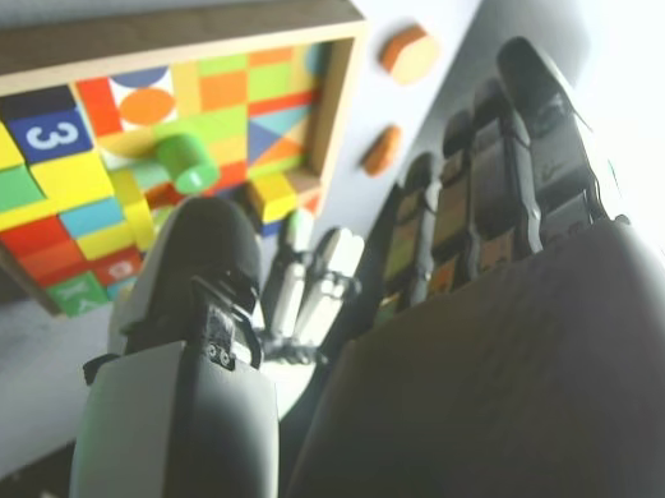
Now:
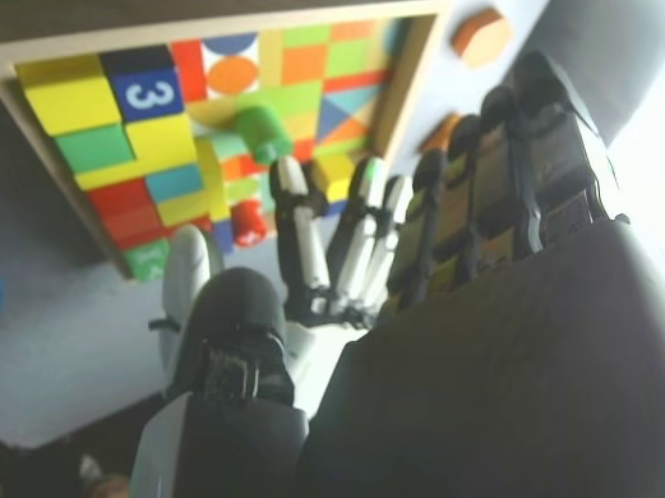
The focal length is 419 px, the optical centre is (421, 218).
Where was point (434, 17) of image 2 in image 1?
[352, 40]
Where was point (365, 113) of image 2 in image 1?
[297, 132]
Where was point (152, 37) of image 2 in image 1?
[51, 79]
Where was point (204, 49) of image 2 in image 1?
[113, 84]
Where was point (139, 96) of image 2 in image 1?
[41, 137]
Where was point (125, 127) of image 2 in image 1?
[30, 168]
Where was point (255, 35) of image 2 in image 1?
[167, 67]
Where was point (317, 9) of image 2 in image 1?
[225, 41]
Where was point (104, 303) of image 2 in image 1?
[37, 338]
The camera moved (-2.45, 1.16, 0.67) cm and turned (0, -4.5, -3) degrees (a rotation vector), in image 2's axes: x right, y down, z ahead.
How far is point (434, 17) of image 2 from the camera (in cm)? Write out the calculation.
Same point in image 1: (352, 40)
Lens distortion: small
With the camera's turn undone = (352, 40) rotated by (0, 4.5, 3) degrees = (395, 39)
Parallax in x = 395 − 434 = -39 px
Pixels from centre = 395 − 421 = -26 px
Depth = (focal length × move right − pixels from centre × move ahead) / parallax = (419 × (-2.45) − (-26) × 0.67) / (-39) = (-1026.55 − (-17.42)) / (-39) = -1009.13 / (-39) = 25.9 cm
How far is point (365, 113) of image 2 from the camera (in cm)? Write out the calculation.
Same point in image 1: (297, 132)
Lens distortion: small
With the camera's turn undone = (297, 132) rotated by (0, 4.5, 3) degrees = (337, 128)
Parallax in x = 337 − 365 = -28 px
Pixels from centre = 337 − 421 = -84 px
Depth = (focal length × move right − pixels from centre × move ahead) / parallax = (419 × (-2.45) − (-84) × 0.67) / (-28) = (-1026.55 − (-56.28)) / (-28) = -970.27 / (-28) = 34.7 cm
